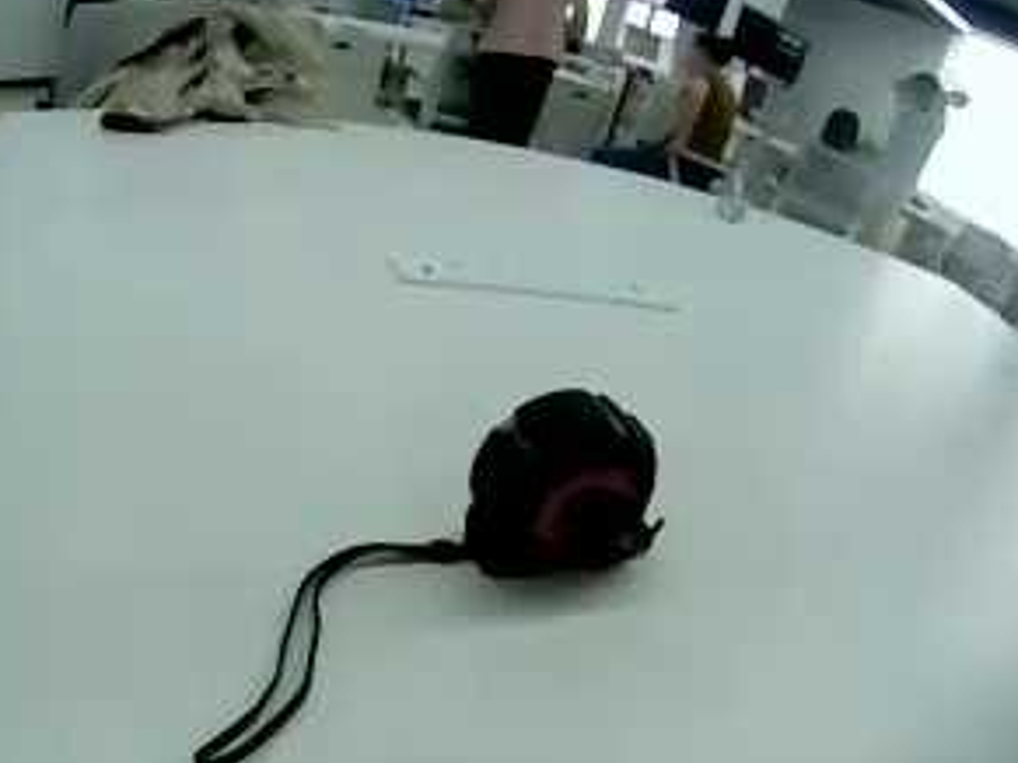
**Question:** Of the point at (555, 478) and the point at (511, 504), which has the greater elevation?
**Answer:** The point at (555, 478) is higher.

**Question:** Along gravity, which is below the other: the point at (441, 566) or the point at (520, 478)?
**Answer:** The point at (441, 566) is lower.

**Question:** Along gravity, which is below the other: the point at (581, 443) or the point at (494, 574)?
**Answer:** The point at (494, 574) is lower.

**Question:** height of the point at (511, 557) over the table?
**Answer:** It's 1.8 centimetres up.

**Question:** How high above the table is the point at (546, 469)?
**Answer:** Its height is 6.6 centimetres.

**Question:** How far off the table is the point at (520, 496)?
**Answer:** It's 5.0 centimetres up.

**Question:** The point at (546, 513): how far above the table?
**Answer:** Its height is 4.6 centimetres.

